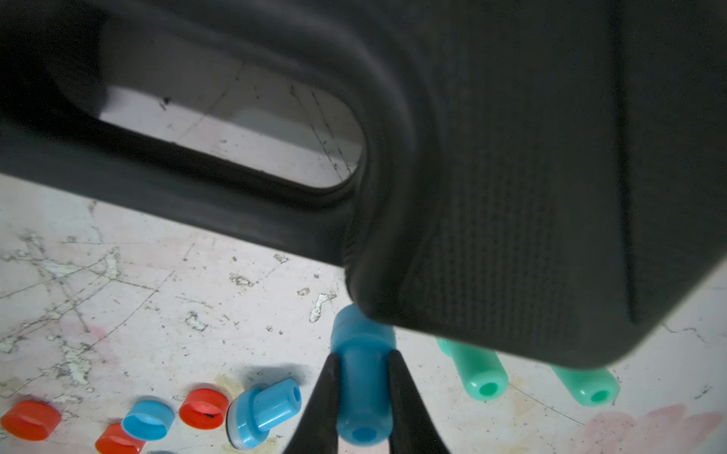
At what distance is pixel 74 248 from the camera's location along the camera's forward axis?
0.380 feet

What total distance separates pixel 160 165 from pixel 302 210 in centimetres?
3.5

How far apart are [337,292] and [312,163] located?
0.203ft

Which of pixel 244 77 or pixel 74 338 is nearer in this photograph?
pixel 244 77

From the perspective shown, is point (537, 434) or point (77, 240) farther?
point (537, 434)

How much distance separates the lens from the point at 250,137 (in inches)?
3.81

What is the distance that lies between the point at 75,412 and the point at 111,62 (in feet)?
0.671

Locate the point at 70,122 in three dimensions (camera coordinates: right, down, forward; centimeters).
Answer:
(-6.9, -2.2, 6.0)

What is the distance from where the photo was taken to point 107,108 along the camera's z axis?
9.1 centimetres

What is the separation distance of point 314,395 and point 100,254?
0.121 m

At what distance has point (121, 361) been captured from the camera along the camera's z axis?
0.145 m

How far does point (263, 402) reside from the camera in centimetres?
14.1

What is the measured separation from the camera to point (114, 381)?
15.1cm

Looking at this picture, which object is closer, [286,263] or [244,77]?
[244,77]

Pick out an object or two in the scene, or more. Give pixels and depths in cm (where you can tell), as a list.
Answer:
- blue stamp (362,396): 7.7 cm
- black case (511,196)

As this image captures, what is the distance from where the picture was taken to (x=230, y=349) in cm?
14.3

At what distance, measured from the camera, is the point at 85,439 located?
6.80 inches

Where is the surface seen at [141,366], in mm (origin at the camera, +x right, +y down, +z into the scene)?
(-126, 78, 146)
